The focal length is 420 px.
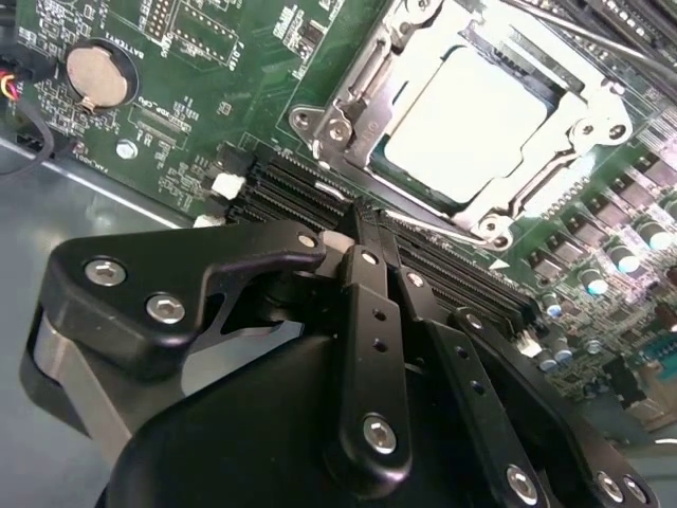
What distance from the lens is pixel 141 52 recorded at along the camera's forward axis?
0.457ft

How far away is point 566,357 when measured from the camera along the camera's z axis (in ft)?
0.698

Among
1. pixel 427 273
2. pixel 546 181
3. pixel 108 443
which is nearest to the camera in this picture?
pixel 108 443

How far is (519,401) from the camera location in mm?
97

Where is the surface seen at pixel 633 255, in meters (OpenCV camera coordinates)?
(0.118, 0.001, 0.165)

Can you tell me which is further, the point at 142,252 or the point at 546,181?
the point at 546,181

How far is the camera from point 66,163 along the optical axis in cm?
16.1

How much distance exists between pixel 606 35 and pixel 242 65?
114 mm

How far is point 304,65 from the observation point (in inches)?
5.45

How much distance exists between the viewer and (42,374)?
0.243 ft

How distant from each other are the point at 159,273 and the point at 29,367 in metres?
0.029

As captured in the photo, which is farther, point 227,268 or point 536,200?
point 536,200

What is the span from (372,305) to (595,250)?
127 millimetres

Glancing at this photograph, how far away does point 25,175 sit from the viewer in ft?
0.490

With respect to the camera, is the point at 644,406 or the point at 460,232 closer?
the point at 460,232

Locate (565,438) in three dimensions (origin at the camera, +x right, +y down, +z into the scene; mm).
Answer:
(47, 39, 86)

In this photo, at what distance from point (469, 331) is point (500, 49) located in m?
0.087

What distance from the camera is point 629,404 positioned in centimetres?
19.4

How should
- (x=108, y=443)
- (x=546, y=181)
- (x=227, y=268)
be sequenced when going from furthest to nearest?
(x=546, y=181), (x=227, y=268), (x=108, y=443)

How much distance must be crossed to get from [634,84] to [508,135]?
0.042 metres

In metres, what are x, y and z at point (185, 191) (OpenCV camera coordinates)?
(-0.061, -0.025, 0.170)

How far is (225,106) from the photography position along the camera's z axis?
0.487ft
